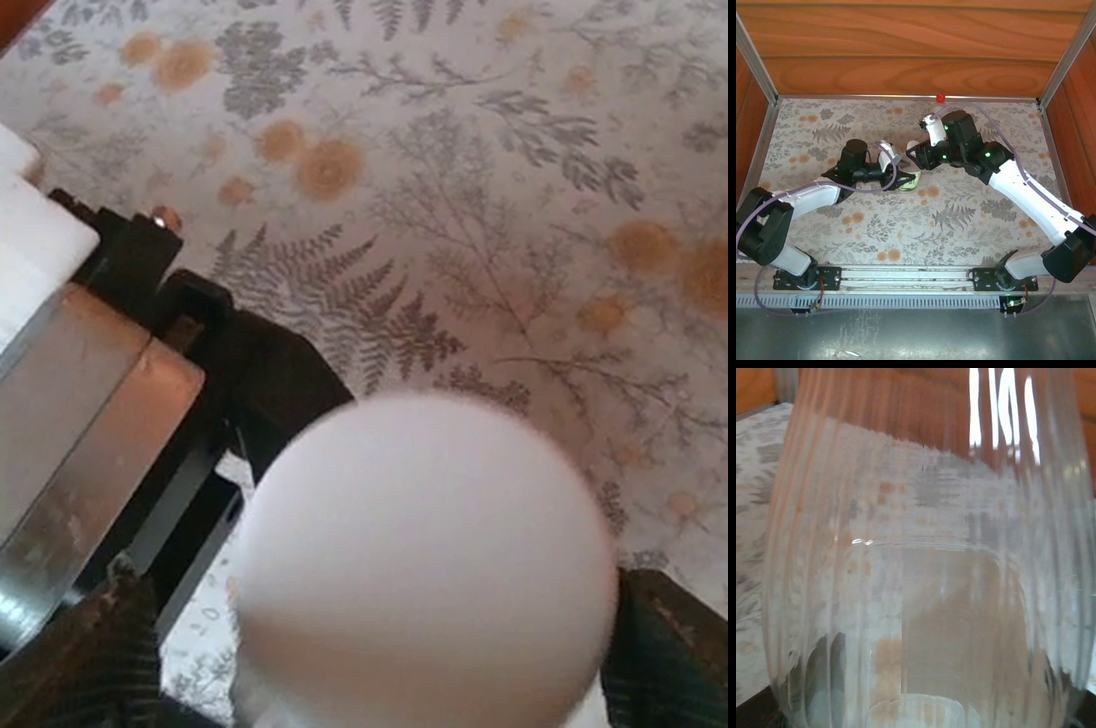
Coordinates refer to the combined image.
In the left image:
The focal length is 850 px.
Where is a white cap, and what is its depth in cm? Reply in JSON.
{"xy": [424, 599], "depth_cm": 8.1}
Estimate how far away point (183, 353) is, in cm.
17.9
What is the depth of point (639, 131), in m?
0.420
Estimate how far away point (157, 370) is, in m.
0.109
